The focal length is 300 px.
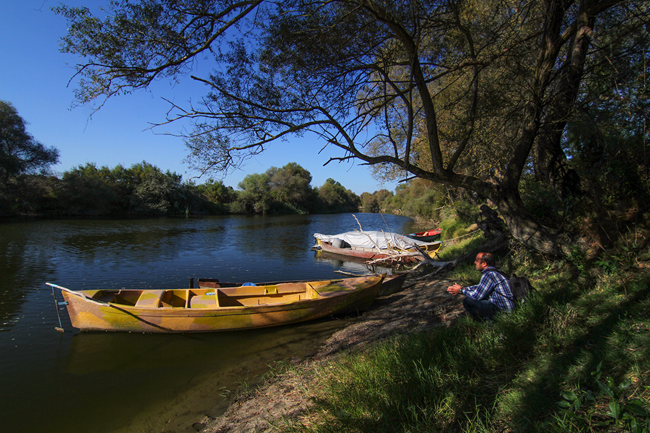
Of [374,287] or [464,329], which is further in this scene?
[374,287]

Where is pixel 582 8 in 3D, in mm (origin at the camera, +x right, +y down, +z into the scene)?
(4268, -3450, 5008)

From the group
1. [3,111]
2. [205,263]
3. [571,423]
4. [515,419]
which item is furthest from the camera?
[3,111]

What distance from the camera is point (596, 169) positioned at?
5824mm

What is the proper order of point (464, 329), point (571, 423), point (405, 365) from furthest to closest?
point (464, 329), point (405, 365), point (571, 423)

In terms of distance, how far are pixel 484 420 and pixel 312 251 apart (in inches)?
713

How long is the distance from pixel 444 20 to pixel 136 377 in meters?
9.44

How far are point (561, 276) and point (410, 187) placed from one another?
138 ft

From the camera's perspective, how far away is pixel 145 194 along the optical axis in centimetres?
4441

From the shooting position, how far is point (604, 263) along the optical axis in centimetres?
486

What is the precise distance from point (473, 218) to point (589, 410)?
55.7 feet

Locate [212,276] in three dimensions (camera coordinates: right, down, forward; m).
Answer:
(-4.99, 2.67, 13.38)

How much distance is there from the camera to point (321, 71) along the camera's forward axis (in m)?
6.89

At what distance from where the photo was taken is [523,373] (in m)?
2.98

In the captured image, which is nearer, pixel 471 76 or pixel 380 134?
pixel 380 134

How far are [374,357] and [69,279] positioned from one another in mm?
13146

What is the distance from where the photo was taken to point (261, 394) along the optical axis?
4.65 m

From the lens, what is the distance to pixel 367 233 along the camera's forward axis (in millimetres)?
18938

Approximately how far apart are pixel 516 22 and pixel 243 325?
9.40m

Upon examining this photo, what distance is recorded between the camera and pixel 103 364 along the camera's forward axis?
611cm

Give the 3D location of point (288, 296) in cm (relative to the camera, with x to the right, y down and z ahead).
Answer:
(-108, 237, 898)

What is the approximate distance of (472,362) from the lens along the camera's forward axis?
338 centimetres

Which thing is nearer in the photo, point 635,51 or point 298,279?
point 635,51
